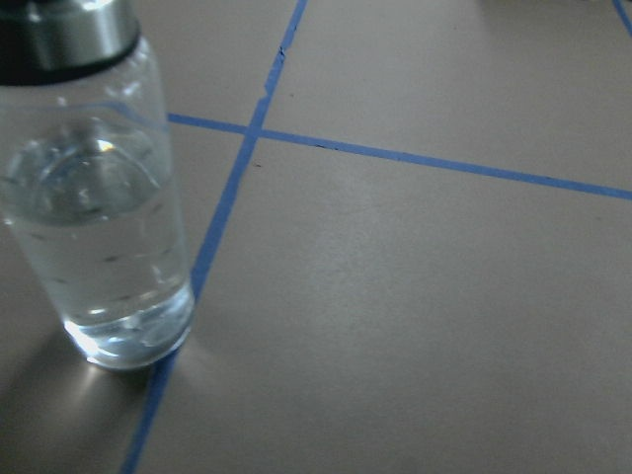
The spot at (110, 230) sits 16.1 centimeters from the camera.
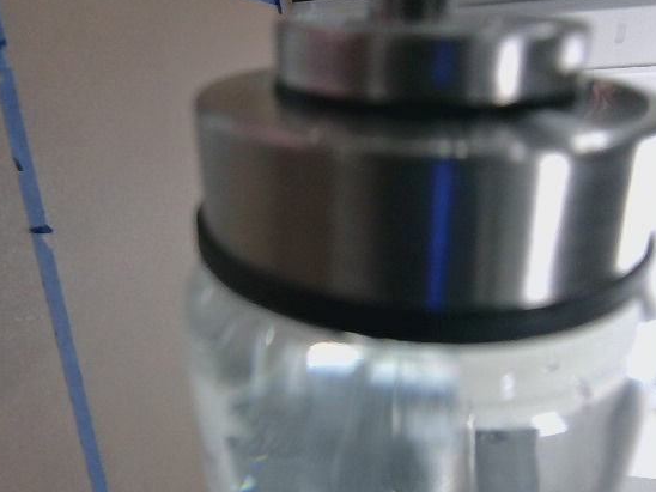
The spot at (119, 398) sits 30.4 centimeters from the camera.
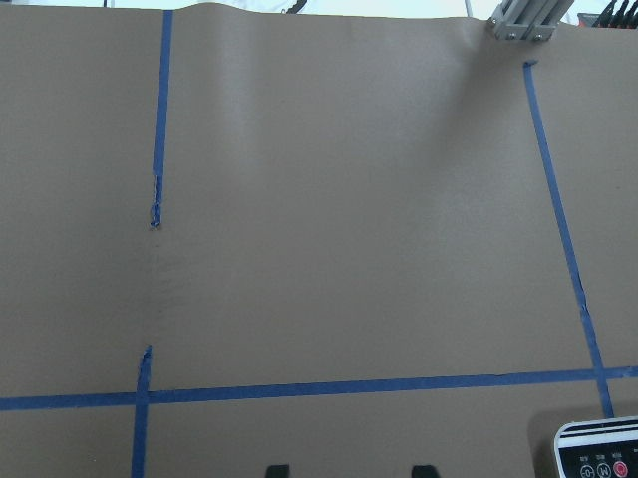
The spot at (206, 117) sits 46.1 centimeters from the camera.
